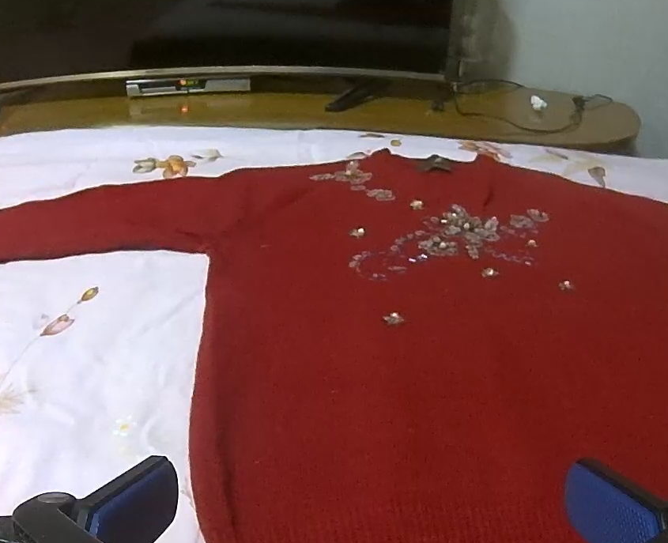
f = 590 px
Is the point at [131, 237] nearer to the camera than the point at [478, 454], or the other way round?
The point at [478, 454]
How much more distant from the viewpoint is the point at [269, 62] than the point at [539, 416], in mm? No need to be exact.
805 mm
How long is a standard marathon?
About 42.2 kilometres
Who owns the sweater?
I can't tell from the photo who owns it.
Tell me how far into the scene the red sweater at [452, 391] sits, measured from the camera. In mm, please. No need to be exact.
372 mm
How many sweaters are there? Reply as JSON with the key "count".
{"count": 1}
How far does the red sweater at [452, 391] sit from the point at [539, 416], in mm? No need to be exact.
59 mm
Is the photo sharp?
No, it looks somewhat soft and grainy.
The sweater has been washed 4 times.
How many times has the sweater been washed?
The sweater has been washed 4 times.
